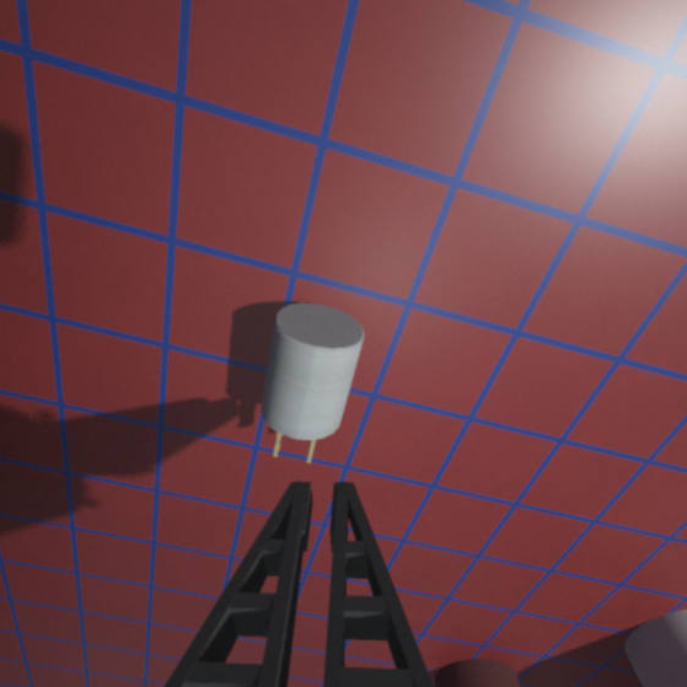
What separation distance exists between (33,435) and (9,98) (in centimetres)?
13.7

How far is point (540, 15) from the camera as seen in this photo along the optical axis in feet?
0.340

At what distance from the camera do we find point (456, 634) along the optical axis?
0.251 metres

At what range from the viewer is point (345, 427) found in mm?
172

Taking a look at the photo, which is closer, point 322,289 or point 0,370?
point 322,289

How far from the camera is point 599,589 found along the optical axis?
0.734 ft

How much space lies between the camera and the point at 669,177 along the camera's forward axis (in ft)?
0.398

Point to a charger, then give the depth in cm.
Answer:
(310, 371), 12.0 cm

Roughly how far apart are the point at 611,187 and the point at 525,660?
0.977ft

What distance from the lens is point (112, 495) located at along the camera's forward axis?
19.7cm

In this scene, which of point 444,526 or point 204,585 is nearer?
point 444,526

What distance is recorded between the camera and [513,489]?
188 millimetres

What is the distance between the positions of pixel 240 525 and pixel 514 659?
211 millimetres

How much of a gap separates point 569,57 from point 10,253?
0.610ft

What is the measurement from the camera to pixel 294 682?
0.289 m

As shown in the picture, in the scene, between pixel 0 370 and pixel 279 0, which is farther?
pixel 0 370

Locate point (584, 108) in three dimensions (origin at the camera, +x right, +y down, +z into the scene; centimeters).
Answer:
(6.8, -6.7, 11.3)

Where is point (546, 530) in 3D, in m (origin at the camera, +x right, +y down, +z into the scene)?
(0.102, 0.094, 0.201)
